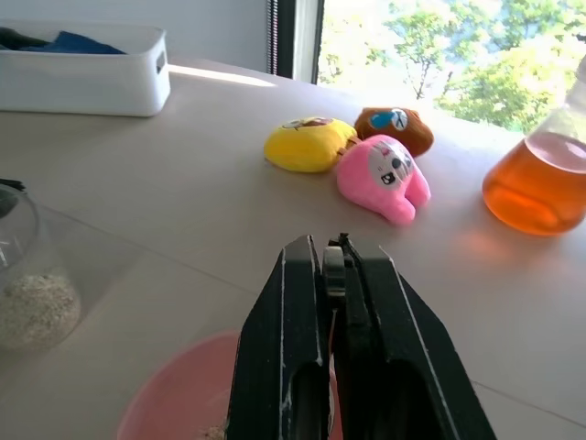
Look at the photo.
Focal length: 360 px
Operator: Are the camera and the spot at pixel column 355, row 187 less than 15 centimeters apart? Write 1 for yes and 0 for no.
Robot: 0
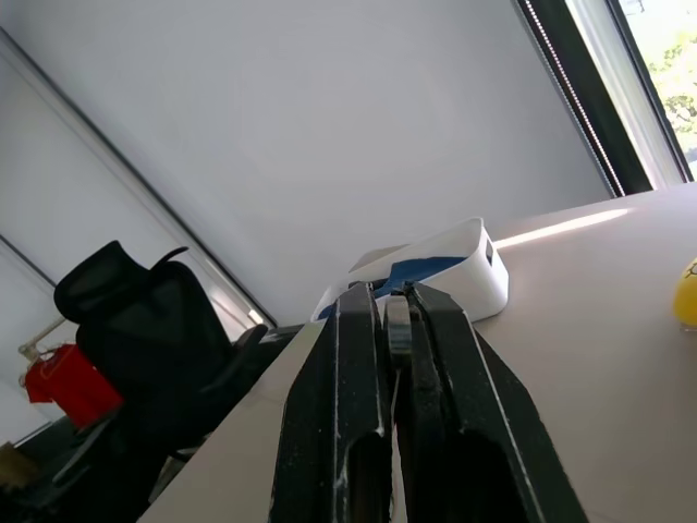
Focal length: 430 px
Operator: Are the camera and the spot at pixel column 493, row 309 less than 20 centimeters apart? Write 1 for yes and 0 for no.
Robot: 0
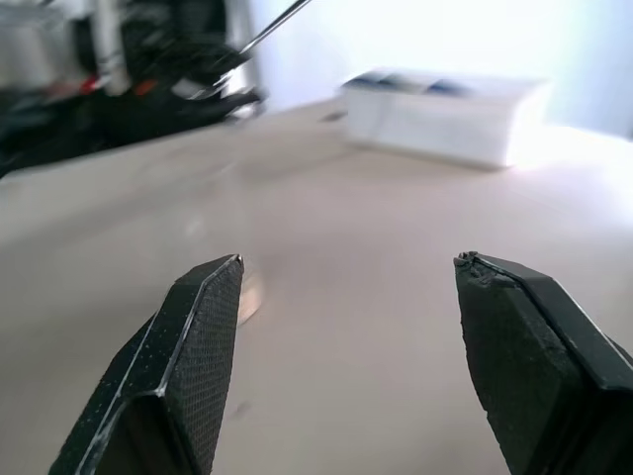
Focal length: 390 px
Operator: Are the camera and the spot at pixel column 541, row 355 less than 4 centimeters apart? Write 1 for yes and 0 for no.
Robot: 0
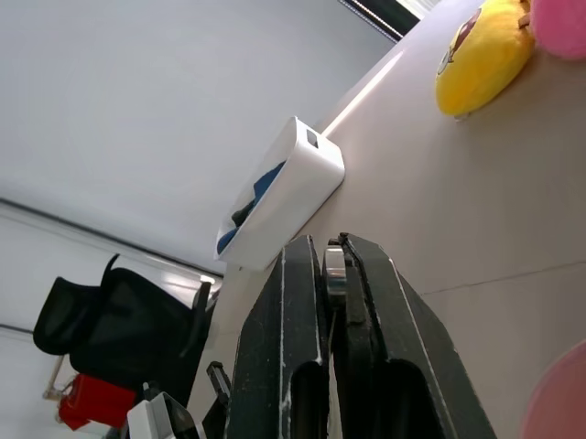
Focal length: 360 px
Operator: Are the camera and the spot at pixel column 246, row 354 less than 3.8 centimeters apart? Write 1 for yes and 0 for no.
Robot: 0
